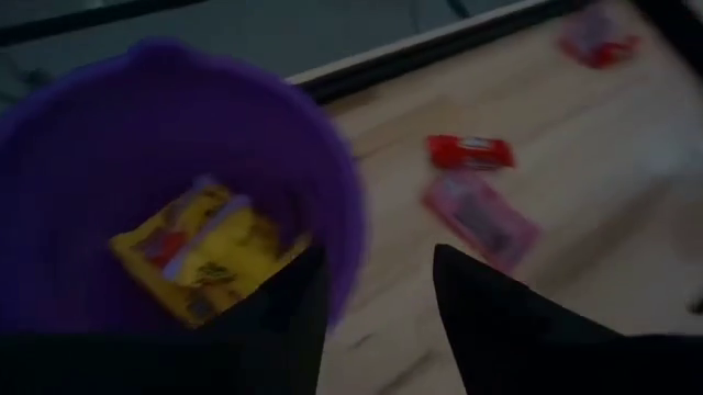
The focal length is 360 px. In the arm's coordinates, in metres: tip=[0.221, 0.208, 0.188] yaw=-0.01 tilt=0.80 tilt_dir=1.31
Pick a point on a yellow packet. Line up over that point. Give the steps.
Yellow packet: pixel (203, 251)
Where the gripper would land: (344, 293)
Gap right in the picture: about -0.072 m
Gap up in the picture: about 0.032 m
Picture right, in the arm's axes = (cos(yaw), sin(yaw)) = (cos(-0.01), sin(-0.01)) = (1.000, -0.010)
Picture up, in the arm's axes = (-sin(yaw), cos(yaw)) = (0.010, 1.000)
Move = gap right * picture right + gap up * picture up = -0.072 * (1.000, -0.010) + 0.032 * (0.010, 1.000) = (-0.072, 0.033) m
New position = tip + move = (0.221, 0.208) + (-0.072, 0.033) = (0.149, 0.241) m
Length of the move = sqrt((-0.072)^2 + 0.033^2) = 0.079 m
Lined up before moving (within 0.02 m)? 0.079 >= 0.02, so no
